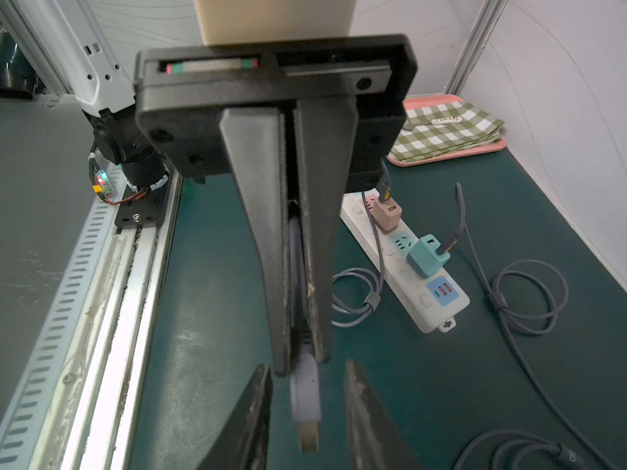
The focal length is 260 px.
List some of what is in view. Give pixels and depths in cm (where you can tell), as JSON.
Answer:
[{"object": "teal charger", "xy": [426, 254], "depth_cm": 36.7}, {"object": "white power strip", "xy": [413, 287], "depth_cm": 38.6}, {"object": "plugged pink charger", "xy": [386, 215], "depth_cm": 39.6}, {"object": "USB plug", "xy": [306, 401]}]

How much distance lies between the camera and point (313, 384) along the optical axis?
87 millimetres

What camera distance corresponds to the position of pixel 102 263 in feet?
1.253

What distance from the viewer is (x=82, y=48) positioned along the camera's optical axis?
292 millimetres

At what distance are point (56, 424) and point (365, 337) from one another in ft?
1.190

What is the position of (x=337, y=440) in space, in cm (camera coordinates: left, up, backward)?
(-2.7, -21.3, -30.0)

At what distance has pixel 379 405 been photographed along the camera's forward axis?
75mm

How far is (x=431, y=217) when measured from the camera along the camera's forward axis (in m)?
0.511

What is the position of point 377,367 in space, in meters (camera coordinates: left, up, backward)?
(-0.083, -0.159, -0.348)

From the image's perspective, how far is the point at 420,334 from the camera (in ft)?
1.243

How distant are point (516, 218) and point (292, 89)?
0.604 m

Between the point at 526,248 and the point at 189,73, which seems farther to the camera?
the point at 526,248

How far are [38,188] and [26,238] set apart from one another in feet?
0.357

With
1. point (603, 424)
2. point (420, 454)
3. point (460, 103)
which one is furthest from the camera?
point (460, 103)

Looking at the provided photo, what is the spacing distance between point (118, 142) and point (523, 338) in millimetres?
634

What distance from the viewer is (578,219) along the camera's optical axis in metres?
0.551

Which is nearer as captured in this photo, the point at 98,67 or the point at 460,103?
the point at 98,67

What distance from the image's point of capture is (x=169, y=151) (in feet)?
0.353
